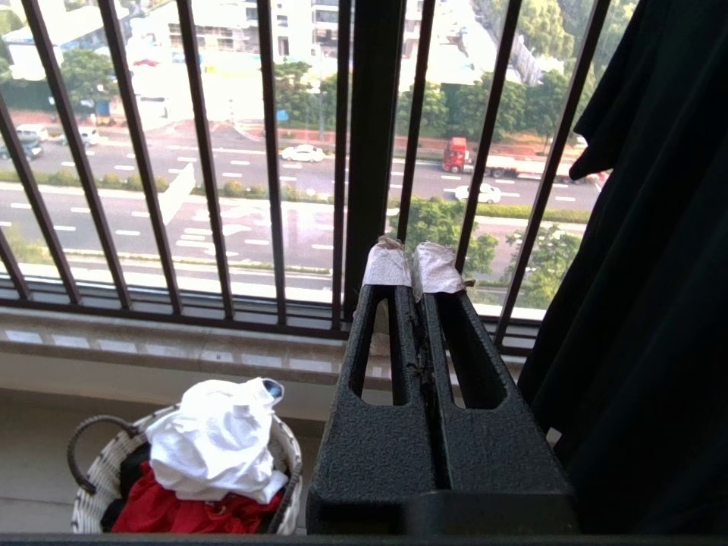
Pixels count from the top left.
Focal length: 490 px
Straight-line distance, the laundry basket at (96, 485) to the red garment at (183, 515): 18.7 cm.
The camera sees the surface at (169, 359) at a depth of 128.5 cm.
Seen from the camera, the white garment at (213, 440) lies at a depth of 81.5 cm.
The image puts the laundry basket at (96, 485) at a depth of 85.1 cm.
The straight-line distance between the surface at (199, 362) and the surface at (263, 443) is 52.9 cm.
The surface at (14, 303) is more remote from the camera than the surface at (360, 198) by 32.6 cm.
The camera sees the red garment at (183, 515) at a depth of 78.9 cm.
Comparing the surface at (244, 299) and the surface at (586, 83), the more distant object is the surface at (244, 299).
